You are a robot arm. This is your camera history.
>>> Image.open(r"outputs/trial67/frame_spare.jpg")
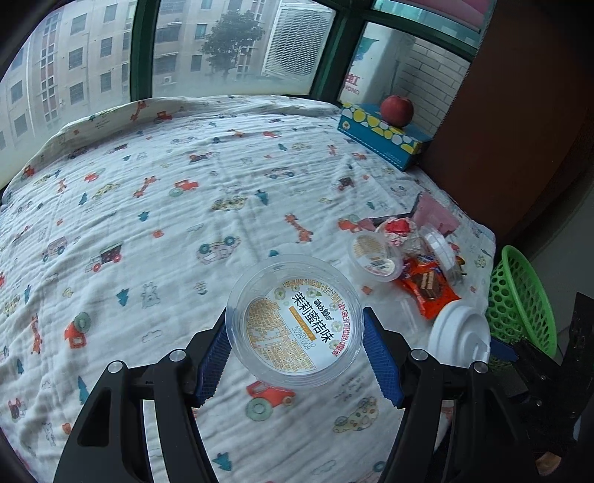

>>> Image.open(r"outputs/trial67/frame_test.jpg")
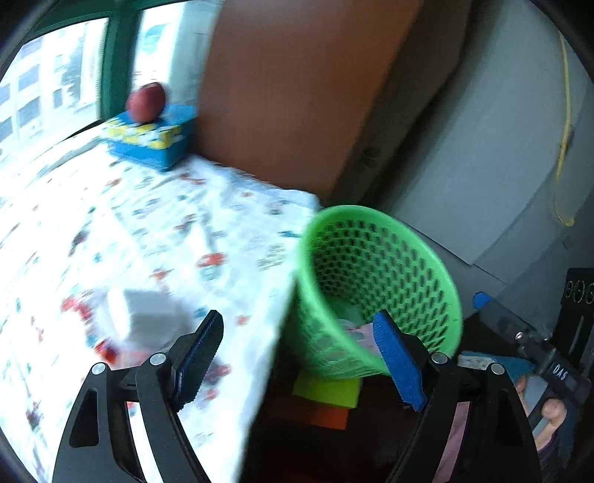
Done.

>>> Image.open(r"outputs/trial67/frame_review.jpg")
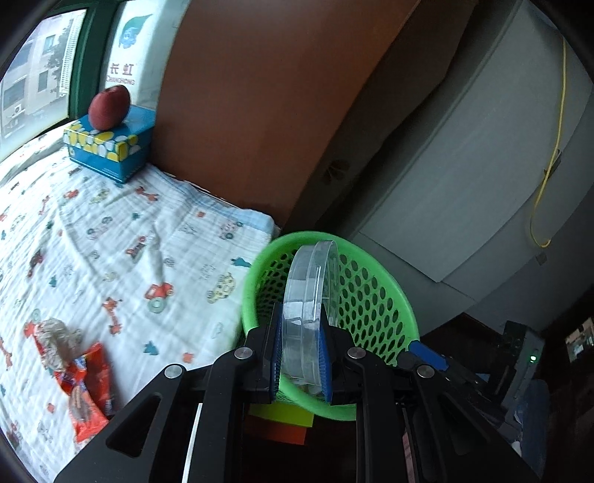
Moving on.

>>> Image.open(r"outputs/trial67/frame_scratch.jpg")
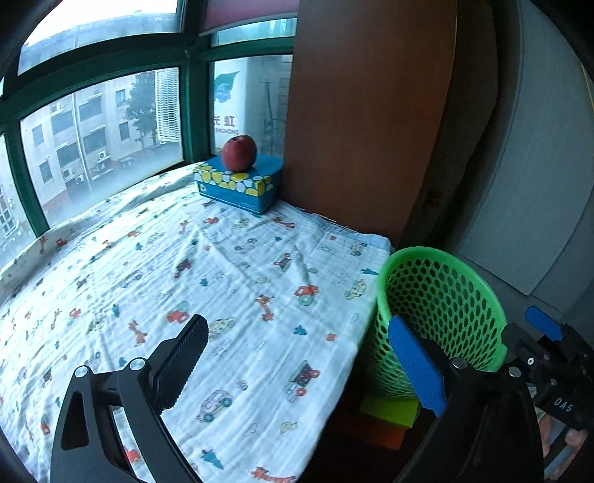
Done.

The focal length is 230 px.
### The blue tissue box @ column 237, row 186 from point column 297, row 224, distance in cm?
16.1 cm

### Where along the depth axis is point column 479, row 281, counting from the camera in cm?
33.9 cm

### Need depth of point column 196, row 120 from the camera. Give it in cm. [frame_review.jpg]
29.1 cm

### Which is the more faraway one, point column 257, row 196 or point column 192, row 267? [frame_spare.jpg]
point column 257, row 196

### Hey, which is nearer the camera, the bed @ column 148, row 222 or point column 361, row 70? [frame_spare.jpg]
the bed @ column 148, row 222

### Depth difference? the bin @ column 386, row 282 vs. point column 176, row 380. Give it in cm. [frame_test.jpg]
36.5 cm

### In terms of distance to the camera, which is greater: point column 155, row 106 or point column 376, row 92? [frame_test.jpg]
point column 155, row 106

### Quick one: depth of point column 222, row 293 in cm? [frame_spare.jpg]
21.1 cm

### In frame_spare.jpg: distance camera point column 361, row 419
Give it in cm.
15.9 cm

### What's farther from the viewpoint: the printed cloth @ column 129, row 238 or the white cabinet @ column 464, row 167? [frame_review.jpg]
the white cabinet

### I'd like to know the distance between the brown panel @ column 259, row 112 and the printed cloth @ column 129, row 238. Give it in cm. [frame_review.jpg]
25.8 cm

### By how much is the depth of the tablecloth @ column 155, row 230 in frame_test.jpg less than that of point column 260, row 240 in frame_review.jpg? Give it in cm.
6.4 cm

